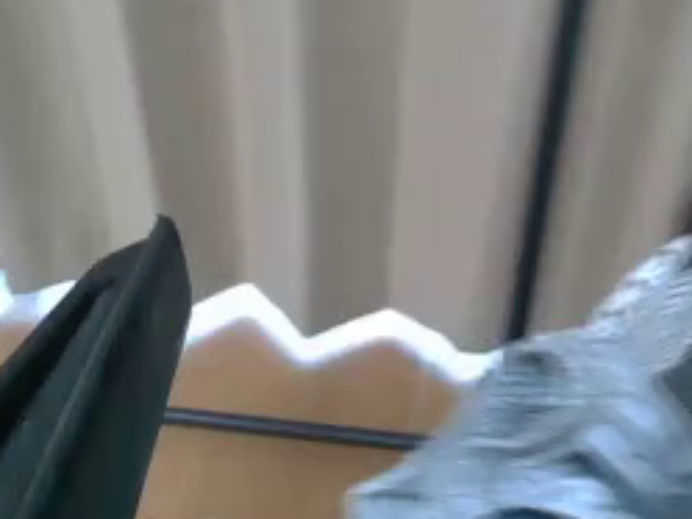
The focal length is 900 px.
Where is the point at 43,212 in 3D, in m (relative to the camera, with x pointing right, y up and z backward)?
(-0.325, 0.050, -1.051)

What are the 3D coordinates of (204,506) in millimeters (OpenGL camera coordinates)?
(-127, -231, -861)

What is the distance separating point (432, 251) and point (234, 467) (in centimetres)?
32.7

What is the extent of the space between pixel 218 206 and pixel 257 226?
0.054 m

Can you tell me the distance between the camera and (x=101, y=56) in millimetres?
926

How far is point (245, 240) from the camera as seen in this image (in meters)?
1.085

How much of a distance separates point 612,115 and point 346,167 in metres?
0.285

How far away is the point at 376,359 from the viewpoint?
102.1 cm

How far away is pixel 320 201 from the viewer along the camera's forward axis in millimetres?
1009

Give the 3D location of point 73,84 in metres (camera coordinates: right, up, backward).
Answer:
(-0.268, 0.175, -0.969)

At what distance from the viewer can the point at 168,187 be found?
99.9cm

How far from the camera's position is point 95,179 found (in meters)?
1.047

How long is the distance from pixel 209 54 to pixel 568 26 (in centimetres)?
34.9

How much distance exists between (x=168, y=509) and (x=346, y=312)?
0.306 m

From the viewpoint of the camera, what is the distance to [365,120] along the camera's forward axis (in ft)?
3.087

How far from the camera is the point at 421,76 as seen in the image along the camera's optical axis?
0.903 metres

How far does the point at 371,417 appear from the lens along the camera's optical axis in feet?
3.122

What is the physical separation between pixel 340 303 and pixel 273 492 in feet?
0.834
